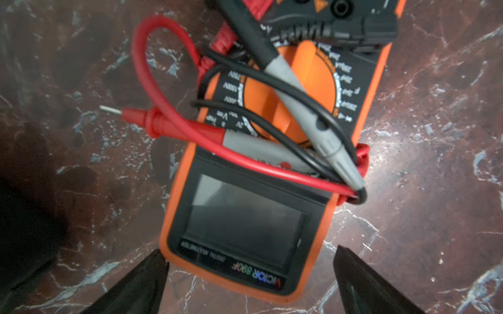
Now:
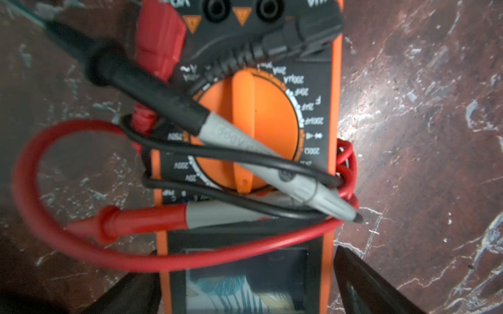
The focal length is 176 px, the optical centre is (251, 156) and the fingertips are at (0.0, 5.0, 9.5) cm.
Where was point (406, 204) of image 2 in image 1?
[403, 229]
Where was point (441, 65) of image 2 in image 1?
[459, 109]
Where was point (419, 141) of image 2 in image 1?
[427, 172]
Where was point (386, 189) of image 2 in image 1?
[387, 208]
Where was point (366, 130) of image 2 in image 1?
[382, 146]
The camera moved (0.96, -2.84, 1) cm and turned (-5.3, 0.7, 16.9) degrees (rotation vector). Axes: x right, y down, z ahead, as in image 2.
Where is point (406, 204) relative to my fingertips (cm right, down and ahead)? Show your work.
In image 1: (403, 229)
Lens distortion: small
Without the rotation = (403, 229) rotated by (5.3, -0.7, -16.9) degrees = (408, 165)
Parallax in y = 165 − 204 = -39 px
Pixels from centre = 165 − 156 = 9 px
Depth = (focal length × move down − pixels from centre × move ahead) / parallax = (176 × (-2.84) − 9 × 1) / (-39) = (-499.84 − 9) / (-39) = -508.84 / (-39) = 13.0 cm
Right of the camera ≈ 11.5 cm
Down from the camera ≈ 3.4 cm
From the fingertips = (right, down, depth) − fingertips = (11.5, 3.4, 13.0) − (0.0, 5.0, 9.5) = (11.5, -1.6, 3.5) cm
If I closed now, would that point be between the fingertips? no
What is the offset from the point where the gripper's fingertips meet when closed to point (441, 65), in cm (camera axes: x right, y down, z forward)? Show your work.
In image 1: (459, 109)
Lens distortion: small
Without the rotation = (459, 109) rotated by (5.3, -0.7, -16.9) degrees = (438, 31)
Parallax in y = 31 − 65 = -34 px
Pixels from centre = 31 − 156 = -125 px
Depth = (focal length × move down − pixels from centre × move ahead) / parallax = (176 × (-2.84) − (-125) × 1) / (-34) = (-499.84 − (-125)) / (-34) = -374.84 / (-34) = 11.0 cm
Right of the camera ≈ 11.9 cm
Down from the camera ≈ -5.4 cm
From the fingertips = (right, down, depth) − fingertips = (11.9, -5.4, 11.0) − (0.0, 5.0, 9.5) = (11.9, -10.4, 1.5) cm
If I closed now, would that point be between the fingertips? no
